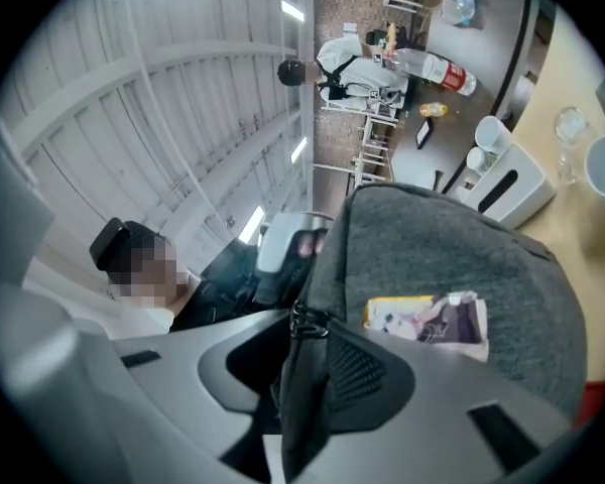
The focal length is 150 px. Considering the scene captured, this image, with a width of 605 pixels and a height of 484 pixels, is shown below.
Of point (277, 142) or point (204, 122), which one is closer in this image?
point (204, 122)

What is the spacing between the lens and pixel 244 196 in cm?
266.0

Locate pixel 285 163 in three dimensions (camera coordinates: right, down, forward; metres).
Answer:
(-0.444, -2.042, 3.683)

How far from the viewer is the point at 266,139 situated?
2.31m

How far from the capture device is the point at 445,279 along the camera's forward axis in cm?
6.5

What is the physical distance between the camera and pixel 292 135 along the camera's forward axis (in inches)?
132.49

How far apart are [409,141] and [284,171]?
11.521 ft

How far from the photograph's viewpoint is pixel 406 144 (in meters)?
0.83

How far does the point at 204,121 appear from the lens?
4.560ft

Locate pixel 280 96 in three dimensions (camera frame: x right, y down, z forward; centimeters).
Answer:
(-50.1, -318.9, 251.7)

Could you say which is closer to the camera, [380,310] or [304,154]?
[380,310]

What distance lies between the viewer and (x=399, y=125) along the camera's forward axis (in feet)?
7.96

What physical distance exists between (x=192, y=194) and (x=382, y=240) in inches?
80.00

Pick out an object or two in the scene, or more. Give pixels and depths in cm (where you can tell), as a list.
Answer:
- bag [300,405]
- printed card [427,319]: 6.1 cm

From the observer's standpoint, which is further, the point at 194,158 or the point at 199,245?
the point at 199,245

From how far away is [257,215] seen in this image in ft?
7.22

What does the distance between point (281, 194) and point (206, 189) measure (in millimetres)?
2290

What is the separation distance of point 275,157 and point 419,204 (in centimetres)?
375.3
